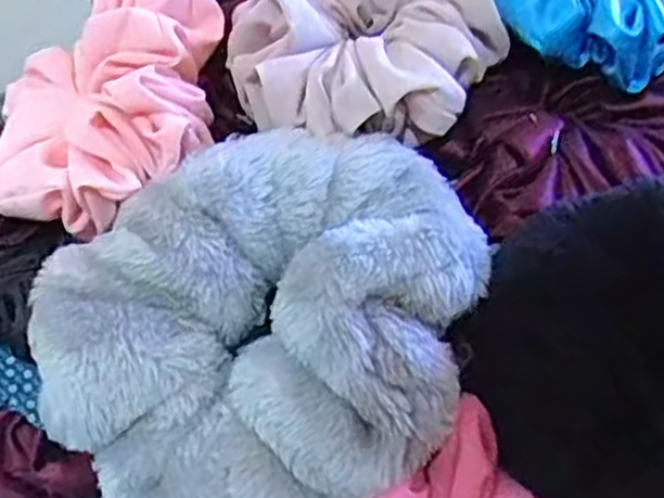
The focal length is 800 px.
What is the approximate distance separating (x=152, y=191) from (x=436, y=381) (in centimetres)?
11.2

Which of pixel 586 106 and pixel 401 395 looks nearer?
pixel 401 395

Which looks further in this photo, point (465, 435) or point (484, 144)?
point (484, 144)

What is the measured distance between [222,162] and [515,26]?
0.421ft

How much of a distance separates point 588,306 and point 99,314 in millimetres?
147

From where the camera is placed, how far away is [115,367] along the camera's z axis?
0.236 meters

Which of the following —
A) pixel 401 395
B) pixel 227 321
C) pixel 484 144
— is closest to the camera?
pixel 401 395

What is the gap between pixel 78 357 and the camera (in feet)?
0.767

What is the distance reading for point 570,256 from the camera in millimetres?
247

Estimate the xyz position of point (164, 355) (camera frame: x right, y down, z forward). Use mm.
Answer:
(-52, 33, 242)

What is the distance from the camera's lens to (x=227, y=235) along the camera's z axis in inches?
9.98

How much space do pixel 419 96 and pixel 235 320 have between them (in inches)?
3.99

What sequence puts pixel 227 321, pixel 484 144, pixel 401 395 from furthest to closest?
pixel 484 144, pixel 227 321, pixel 401 395

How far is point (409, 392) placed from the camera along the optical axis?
0.752 feet

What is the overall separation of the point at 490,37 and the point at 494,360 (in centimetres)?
13.0

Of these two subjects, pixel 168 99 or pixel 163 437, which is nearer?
pixel 163 437

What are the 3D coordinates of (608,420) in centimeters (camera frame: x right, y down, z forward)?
(8.1, 5.0, 24.0)

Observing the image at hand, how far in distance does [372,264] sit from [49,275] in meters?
0.105

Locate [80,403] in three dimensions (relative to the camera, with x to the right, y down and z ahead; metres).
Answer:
(-0.076, 0.047, 0.236)

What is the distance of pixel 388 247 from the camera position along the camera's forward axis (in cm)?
23.8

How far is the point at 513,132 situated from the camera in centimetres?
29.2

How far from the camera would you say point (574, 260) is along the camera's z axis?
0.246 meters

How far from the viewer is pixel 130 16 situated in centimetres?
28.0
